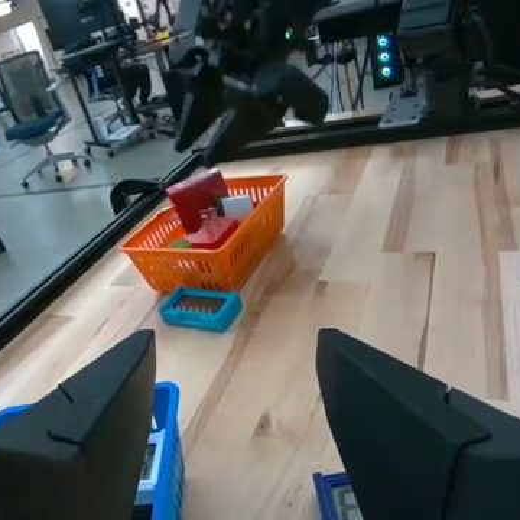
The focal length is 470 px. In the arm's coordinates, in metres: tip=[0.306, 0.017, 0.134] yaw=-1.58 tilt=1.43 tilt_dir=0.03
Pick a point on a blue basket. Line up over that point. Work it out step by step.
Blue basket: pixel (161, 488)
Going straight down, the gripper lands: below the image
Error right in the image ≈ -0.054 m
Error up in the image ≈ 0.044 m
Image right, in the arm's axes = (cos(yaw), sin(yaw)) = (cos(-1.58), sin(-1.58)) = (-0.009, -1.000)
Image up, in the arm's axes = (-sin(yaw), cos(yaw)) = (1.000, -0.009)
Move = error right * image right + error up * image up = -0.054 * (-0.009, -1.000) + 0.044 * (1.000, -0.009) = (0.044, 0.054) m
Target = tip + move = (0.306, 0.017) + (0.044, 0.054) = (0.350, 0.071) m
Distance to move = sqrt(0.044^2 + 0.054^2) = 0.070 m
Already lined up (within 0.02 m)? 0.070 >= 0.02, so no
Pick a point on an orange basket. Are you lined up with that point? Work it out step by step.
Orange basket: pixel (215, 269)
Going straight down, the gripper lands: below the image
Error right in the image ≈ -0.027 m
Error up in the image ≈ 0.256 m
Image right, in the arm's axes = (cos(yaw), sin(yaw)) = (cos(-1.58), sin(-1.58)) = (-0.009, -1.000)
Image up, in the arm's axes = (-sin(yaw), cos(yaw)) = (1.000, -0.009)
Move = error right * image right + error up * image up = -0.027 * (-0.009, -1.000) + 0.256 * (1.000, -0.009) = (0.256, 0.025) m
Target = tip + move = (0.306, 0.017) + (0.256, 0.025) = (0.562, 0.042) m
Distance to move = sqrt(0.256^2 + 0.025^2) = 0.257 m
Lined up (within 0.02 m)? 0.257 >= 0.02, so no
